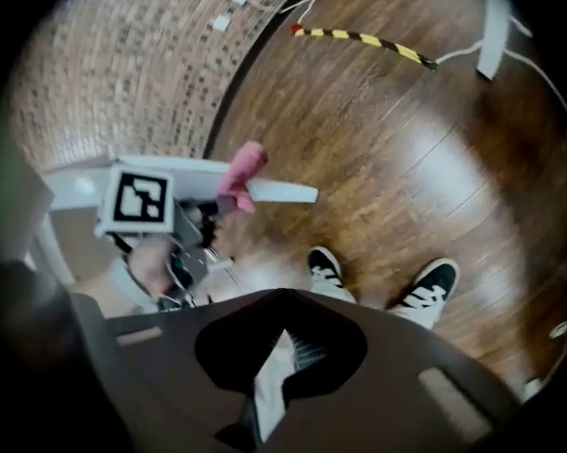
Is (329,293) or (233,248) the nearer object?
(329,293)

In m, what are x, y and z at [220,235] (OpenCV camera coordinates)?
(-0.595, 0.090, 1.260)

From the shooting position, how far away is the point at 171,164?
1.663ft

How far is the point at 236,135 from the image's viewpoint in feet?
2.951

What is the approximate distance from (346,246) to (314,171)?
1.004 ft

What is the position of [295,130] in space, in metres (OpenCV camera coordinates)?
(0.052, -0.426, 0.542)

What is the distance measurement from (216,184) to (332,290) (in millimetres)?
435

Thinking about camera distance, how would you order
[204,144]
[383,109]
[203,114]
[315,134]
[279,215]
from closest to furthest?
[383,109] < [315,134] < [279,215] < [203,114] < [204,144]

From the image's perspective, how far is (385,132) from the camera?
31.4cm

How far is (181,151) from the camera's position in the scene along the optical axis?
1090mm

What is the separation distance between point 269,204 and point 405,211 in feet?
1.898

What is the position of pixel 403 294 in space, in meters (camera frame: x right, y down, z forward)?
(0.374, 0.217, 0.336)

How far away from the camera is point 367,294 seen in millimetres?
423

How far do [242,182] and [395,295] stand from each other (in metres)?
0.538

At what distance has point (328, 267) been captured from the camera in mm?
456

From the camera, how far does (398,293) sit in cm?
34.7

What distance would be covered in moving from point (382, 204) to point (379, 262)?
0.605 feet

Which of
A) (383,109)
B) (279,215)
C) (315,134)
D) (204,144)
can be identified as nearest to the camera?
(383,109)

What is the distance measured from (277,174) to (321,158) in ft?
0.805

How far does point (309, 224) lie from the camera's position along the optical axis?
0.561 m

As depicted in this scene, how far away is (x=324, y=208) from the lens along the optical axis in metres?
0.506

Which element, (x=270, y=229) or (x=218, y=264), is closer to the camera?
(x=270, y=229)

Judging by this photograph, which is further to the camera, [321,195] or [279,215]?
[279,215]
